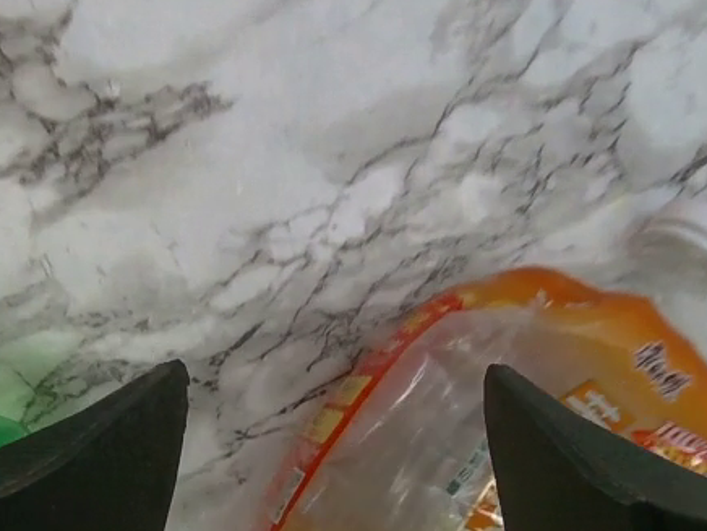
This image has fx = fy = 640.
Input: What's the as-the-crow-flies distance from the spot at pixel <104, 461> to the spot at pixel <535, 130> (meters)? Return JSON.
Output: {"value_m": 0.182}
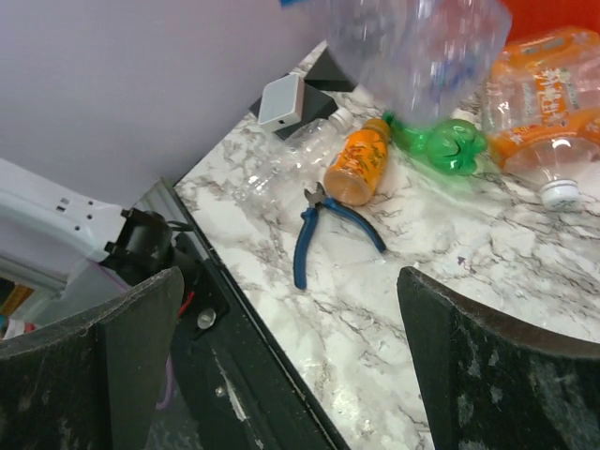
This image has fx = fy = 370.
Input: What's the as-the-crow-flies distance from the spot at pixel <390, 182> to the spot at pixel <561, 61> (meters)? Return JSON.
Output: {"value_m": 0.217}
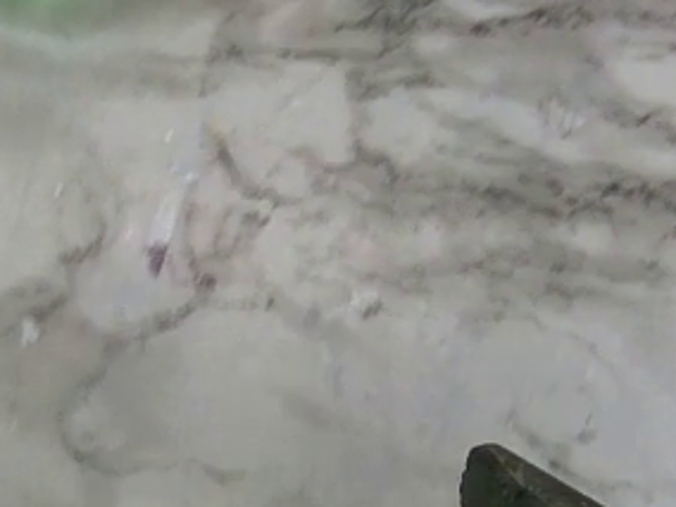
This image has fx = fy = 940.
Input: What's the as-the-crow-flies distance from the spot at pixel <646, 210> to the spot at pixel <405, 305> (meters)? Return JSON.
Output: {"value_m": 0.063}
